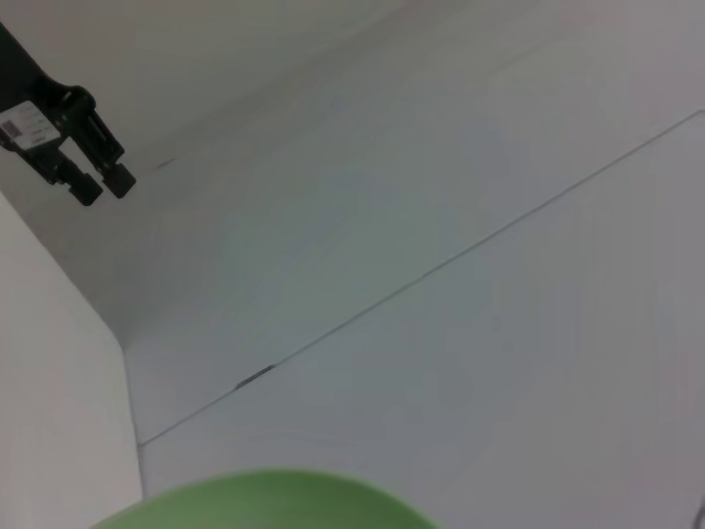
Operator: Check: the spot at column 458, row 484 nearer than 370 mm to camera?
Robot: nope
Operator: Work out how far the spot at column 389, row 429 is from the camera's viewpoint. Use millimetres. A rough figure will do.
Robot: 599
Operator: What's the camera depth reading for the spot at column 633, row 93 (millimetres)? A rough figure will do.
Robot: 842
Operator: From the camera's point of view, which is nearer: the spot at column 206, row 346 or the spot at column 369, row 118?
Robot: spot at column 206, row 346
